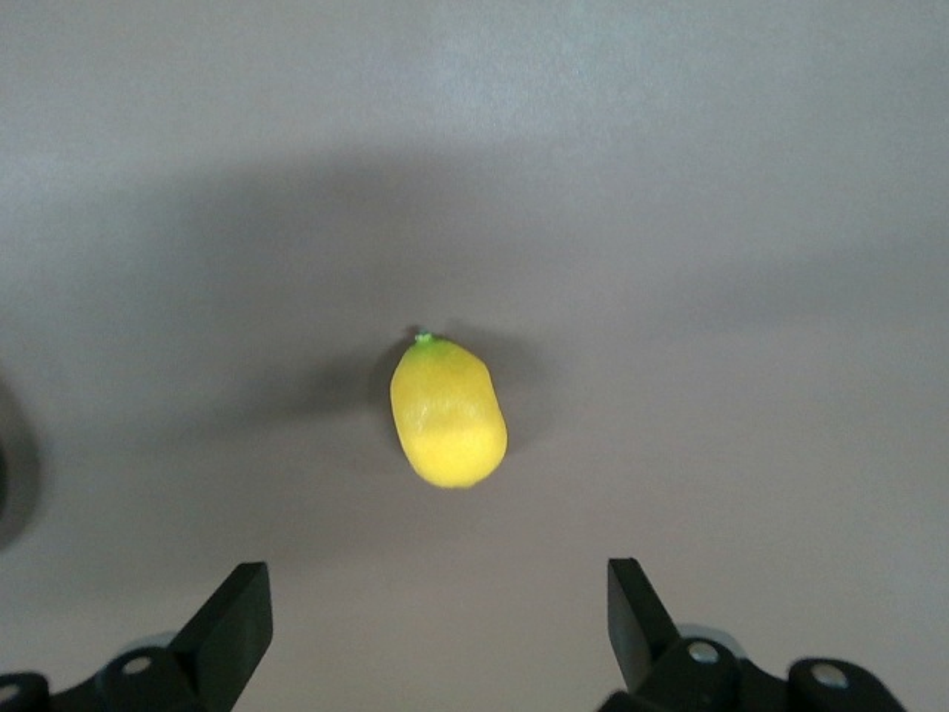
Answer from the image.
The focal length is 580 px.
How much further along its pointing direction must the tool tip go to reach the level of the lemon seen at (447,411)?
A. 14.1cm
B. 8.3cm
A.

